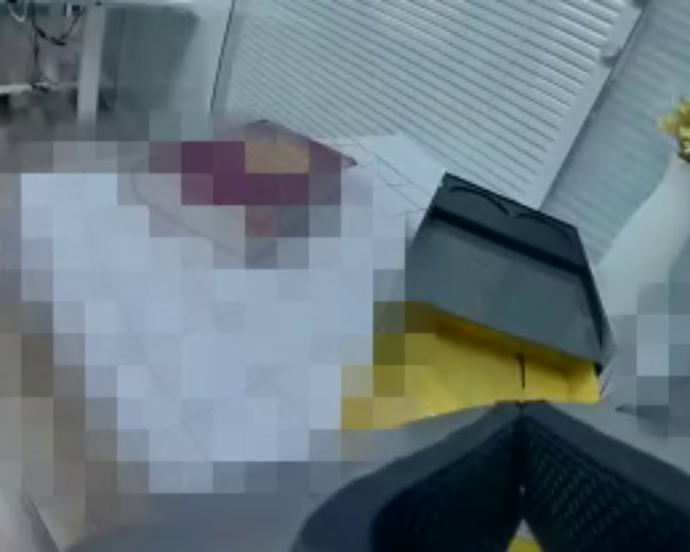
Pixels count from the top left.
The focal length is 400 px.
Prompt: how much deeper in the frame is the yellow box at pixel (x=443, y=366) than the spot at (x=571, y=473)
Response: approx. 27.5 centimeters

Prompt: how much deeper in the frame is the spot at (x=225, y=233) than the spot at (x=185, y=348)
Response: approx. 8.2 centimeters

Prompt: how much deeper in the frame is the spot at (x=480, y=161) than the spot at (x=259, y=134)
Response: approx. 17.7 centimeters

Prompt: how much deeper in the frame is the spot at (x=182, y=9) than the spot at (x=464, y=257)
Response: approx. 96.6 centimeters

